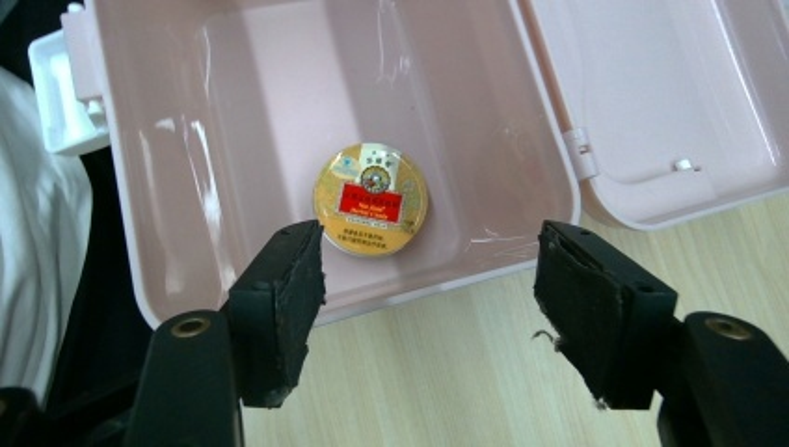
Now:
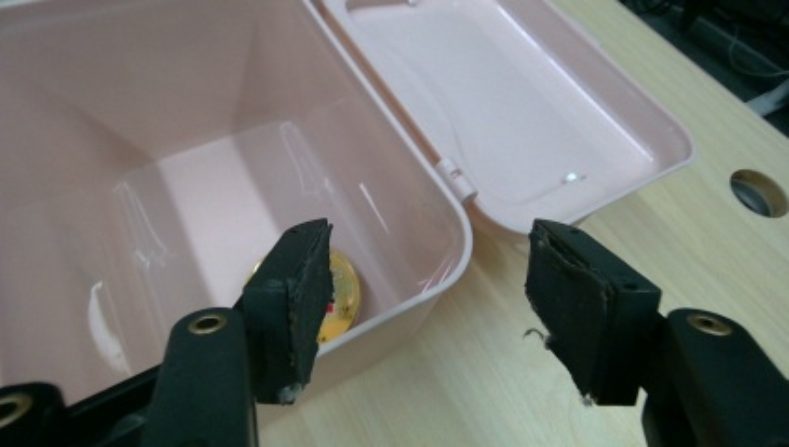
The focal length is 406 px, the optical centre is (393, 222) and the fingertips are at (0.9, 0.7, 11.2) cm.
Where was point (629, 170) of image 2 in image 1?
[747, 170]
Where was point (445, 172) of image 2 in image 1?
[574, 143]
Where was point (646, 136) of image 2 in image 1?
[778, 129]
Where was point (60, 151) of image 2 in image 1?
out of view
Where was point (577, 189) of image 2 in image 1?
[687, 180]
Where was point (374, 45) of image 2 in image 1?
out of view
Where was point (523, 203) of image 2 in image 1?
[627, 183]
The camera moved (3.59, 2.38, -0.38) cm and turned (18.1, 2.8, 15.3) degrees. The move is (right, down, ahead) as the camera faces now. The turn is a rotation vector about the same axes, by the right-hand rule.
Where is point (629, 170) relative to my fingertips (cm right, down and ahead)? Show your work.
In image 1: (747, 170)
Lens distortion: small
Without the rotation = (747, 170) rotated by (-18.1, -2.8, -15.3) degrees = (698, 213)
Parallax in x = 698 - 629 = 69 px
Pixels from centre = 698 - 393 = 305 px
Depth = (focal length · move right - pixels from centre · move ahead) / parallax = (406 · 3.59 - 305 · (-0.38)) / 69 = (1457.54 - (-115.9)) / 69 = 1573.44 / 69 = 22.8 cm
Right of the camera = (x - centre x) · depth / focal length = (629 - 393) · 22.8 / 406 = 13.3 cm
Down from the camera = (y - centre y) · depth / focal length = (170 - 222) · 22.8 / 406 = -2.9 cm
Offset = (right, down, depth) - fingertips = (13.3, -2.9, 22.8) - (0.9, 0.7, 11.2) = (12.4, -3.6, 11.6) cm
Would the fingertips close on that exact spot? no
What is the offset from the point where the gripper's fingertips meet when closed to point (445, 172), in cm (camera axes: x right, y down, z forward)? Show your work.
In image 1: (574, 143)
Lens distortion: small
Without the rotation = (574, 143) rotated by (-18.1, -2.8, -15.3) degrees = (537, 231)
Parallax in x = 537 - 445 = 92 px
Pixels from centre = 537 - 393 = 144 px
Depth = (focal length · move right - pixels from centre · move ahead) / parallax = (406 · 3.59 - 144 · (-0.38)) / 92 = (1457.54 - (-54.72)) / 92 = 1512.26 / 92 = 16.4 cm
Right of the camera = (x - centre x) · depth / focal length = (445 - 393) · 16.4 / 406 = 2.1 cm
Down from the camera = (y - centre y) · depth / focal length = (172 - 222) · 16.4 / 406 = -2.0 cm
Offset = (right, down, depth) - fingertips = (2.1, -2.0, 16.4) - (0.9, 0.7, 11.2) = (1.2, -2.7, 5.2) cm
Would the fingertips close on that exact spot? no
